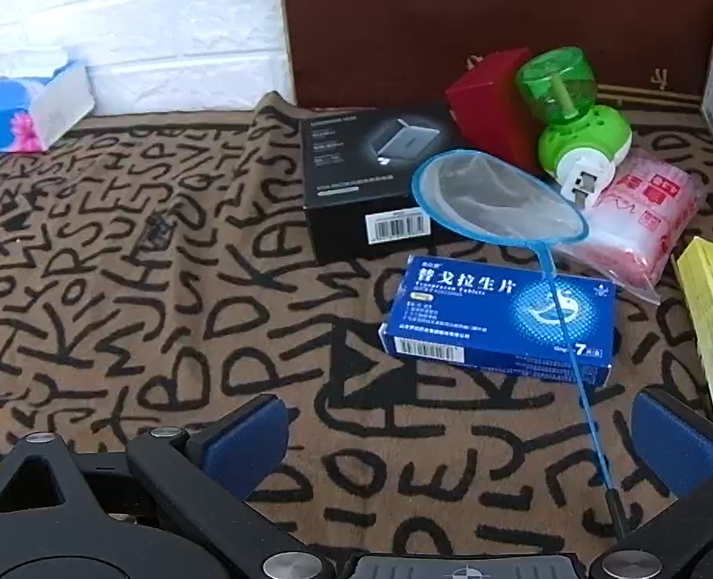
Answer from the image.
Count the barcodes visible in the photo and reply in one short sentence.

There are two barcodes visible.

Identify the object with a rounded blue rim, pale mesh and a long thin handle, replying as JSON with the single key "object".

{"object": "small hand net"}

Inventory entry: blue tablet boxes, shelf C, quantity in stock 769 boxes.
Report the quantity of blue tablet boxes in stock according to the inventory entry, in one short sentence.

The inventory entry lists 769 boxes in stock.

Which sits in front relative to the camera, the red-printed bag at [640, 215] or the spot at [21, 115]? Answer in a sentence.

Between the red-printed bag at [640, 215] and the spot at [21, 115], the one closer to the camera is the red-printed bag.

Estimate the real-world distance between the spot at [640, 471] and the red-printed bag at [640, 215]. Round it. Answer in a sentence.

The distance separating the spot at [640, 471] and the red-printed bag at [640, 215] is roughly 0.15 m.

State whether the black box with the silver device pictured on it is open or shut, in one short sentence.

The black box is shut.

